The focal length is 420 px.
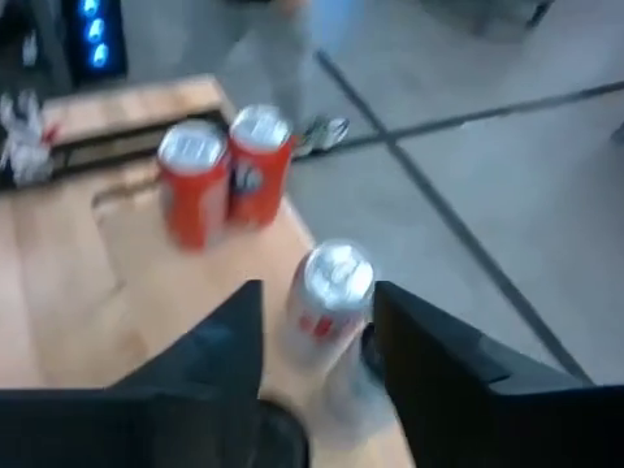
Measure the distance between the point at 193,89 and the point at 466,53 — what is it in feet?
8.262

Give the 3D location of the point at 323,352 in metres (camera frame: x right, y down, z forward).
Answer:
(0.009, 0.100, 0.360)

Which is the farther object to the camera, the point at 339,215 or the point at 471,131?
the point at 471,131

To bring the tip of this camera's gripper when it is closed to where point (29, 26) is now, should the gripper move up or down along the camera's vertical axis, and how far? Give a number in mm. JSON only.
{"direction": "up", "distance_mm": 167}

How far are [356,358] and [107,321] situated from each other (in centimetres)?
39.7

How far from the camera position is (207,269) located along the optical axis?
17.05 inches

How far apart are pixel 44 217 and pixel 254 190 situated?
1.238ft

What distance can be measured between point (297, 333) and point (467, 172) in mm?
1976

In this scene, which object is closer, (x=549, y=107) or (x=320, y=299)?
(x=320, y=299)

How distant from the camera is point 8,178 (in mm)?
592

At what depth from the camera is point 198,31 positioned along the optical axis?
2412 mm

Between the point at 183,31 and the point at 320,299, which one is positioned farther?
the point at 183,31

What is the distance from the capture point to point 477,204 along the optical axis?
199.6 centimetres

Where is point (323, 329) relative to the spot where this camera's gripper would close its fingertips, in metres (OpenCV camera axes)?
(0.004, 0.055, 0.213)

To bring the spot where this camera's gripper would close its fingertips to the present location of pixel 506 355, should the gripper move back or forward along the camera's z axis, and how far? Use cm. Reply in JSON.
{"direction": "back", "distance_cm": 4.0}

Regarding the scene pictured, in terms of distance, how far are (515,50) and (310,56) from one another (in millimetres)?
1505

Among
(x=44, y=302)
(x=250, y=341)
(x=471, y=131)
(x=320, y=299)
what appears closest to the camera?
(x=250, y=341)

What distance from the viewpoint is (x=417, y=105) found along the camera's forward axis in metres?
2.376

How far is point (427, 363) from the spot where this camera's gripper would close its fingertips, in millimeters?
37

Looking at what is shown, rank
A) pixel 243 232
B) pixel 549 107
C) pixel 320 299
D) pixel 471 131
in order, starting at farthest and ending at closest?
pixel 549 107
pixel 471 131
pixel 243 232
pixel 320 299

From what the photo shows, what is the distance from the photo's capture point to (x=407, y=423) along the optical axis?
87 millimetres

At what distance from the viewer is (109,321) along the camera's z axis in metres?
0.525

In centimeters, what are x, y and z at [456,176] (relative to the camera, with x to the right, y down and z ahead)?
(69.8, -28.1, 208.6)

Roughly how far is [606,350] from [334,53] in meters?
2.016

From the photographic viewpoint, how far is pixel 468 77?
8.680 feet

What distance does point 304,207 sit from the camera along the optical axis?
1785mm

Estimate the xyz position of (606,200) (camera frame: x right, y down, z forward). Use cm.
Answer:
(146.7, -16.6, 217.8)
